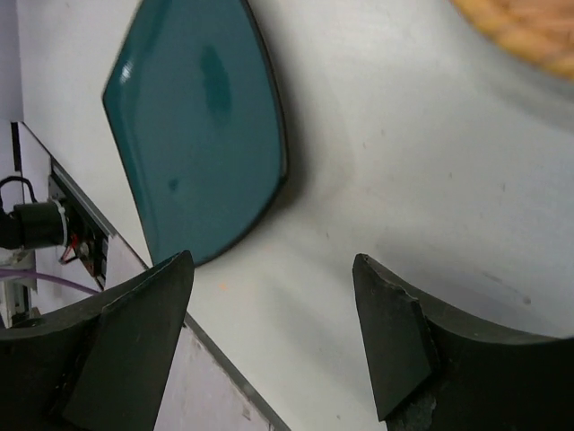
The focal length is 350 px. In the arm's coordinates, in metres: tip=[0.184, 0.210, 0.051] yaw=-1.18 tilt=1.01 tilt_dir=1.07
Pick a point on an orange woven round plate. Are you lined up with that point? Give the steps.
Orange woven round plate: at (533, 29)
Going straight down, the gripper lands at: (333, 243)
Gap right in the picture ≈ 0.082 m
Gap up in the picture ≈ 0.078 m
Picture right, in the arm's axes = (cos(yaw), sin(yaw)) = (cos(-1.18), sin(-1.18)) = (0.381, -0.925)
Picture up, in the arm's axes = (-sin(yaw), cos(yaw)) = (0.925, 0.381)
Move = gap right × picture right + gap up × picture up = 0.082 × (0.381, -0.925) + 0.078 × (0.925, 0.381) = (0.103, -0.046) m
New position = tip + move = (0.184, 0.210) + (0.103, -0.046) = (0.287, 0.164) m
Length of the move = √(0.103² + (-0.046)²) = 0.113 m
Lined up (within 0.02 m)? 0.113 ≥ 0.02, so no
